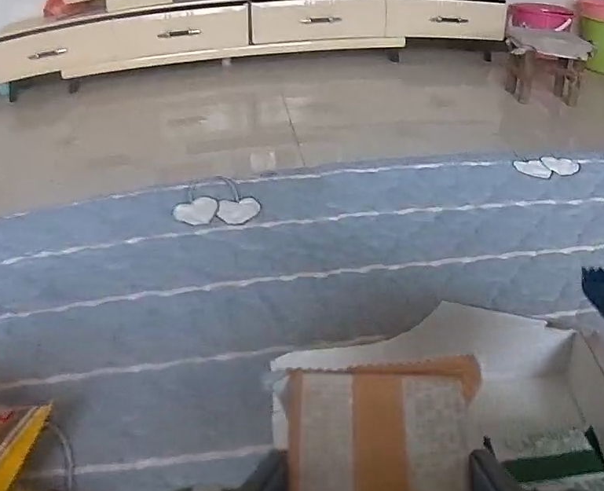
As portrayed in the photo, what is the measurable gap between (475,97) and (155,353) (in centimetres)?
201.6

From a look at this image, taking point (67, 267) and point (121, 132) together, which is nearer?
point (67, 267)

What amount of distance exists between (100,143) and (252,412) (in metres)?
1.779

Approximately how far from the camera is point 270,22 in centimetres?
229.5

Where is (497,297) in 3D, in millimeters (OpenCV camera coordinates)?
(120, 31, 350)

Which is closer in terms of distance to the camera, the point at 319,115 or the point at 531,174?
the point at 531,174

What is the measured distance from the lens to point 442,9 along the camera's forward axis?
2349mm

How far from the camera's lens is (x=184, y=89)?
88.85 inches

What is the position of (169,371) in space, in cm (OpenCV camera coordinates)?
(-7.3, 6.6, 30.8)

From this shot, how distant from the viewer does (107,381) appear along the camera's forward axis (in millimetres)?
303

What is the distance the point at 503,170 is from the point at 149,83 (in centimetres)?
212.6

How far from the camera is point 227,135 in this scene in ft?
6.106

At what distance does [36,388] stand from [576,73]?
214.0 cm

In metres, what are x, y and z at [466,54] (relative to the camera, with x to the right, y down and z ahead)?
(0.734, -0.911, 2.585)

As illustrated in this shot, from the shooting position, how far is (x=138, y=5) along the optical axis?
222.0cm

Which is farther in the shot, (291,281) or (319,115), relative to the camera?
(319,115)

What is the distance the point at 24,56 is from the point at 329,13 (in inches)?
50.19

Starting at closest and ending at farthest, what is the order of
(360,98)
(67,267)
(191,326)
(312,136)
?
(191,326), (67,267), (312,136), (360,98)

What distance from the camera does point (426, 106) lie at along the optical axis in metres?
2.030

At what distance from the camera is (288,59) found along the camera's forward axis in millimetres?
2516

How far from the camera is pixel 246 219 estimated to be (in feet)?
1.415

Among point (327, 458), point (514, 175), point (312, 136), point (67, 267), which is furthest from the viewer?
point (312, 136)

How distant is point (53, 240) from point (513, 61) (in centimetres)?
202.5
